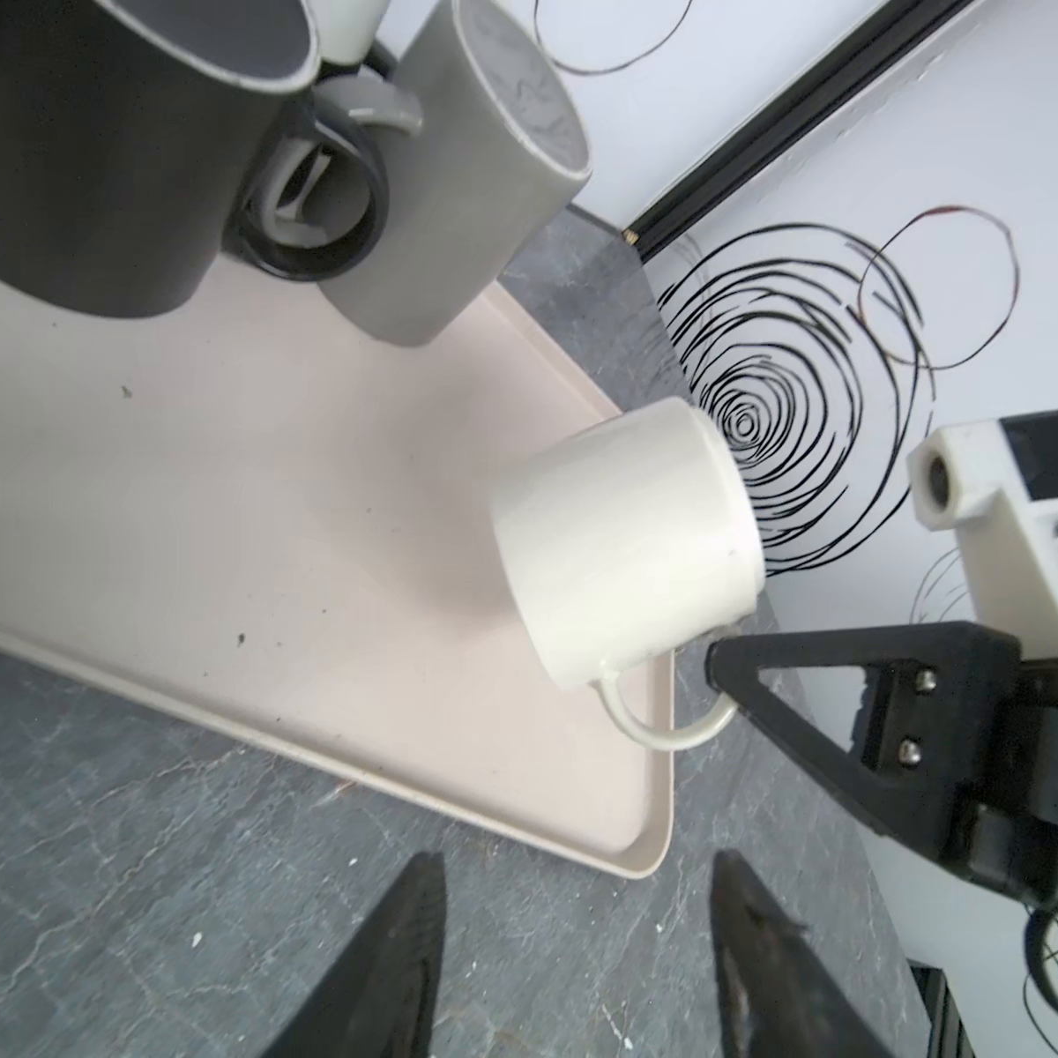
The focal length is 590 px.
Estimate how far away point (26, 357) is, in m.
0.173
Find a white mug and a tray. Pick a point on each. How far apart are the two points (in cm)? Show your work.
White mug: pixel (628, 541), depth ~ 17.8 cm
Tray: pixel (182, 504), depth ~ 19.3 cm
Difference across the image ~ 14.4 cm
Depth difference = 19.3 - 17.8 = 1.5 cm
Straight-line distance = sqrt(difference across the image**2 + depth difference**2) = sqrt(14.4**2 + 1.5**2) = 14.5 cm
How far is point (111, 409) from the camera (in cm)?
18.6
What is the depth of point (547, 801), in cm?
26.7
